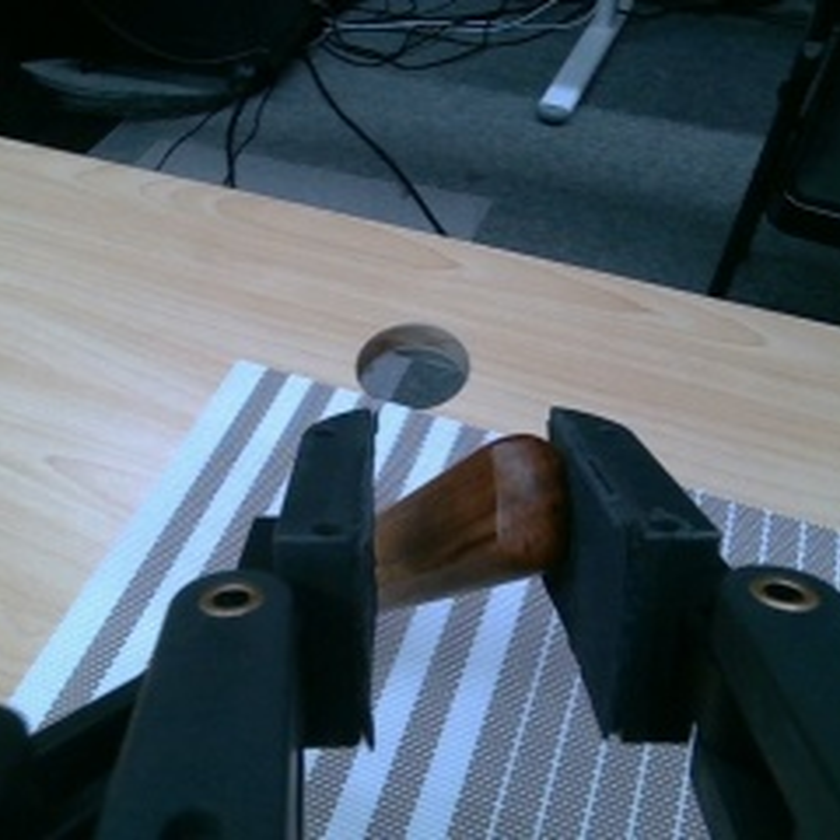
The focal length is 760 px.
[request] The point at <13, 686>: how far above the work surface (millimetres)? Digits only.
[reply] 0
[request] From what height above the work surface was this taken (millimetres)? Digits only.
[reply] 256
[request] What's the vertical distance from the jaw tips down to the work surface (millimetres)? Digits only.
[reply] 161
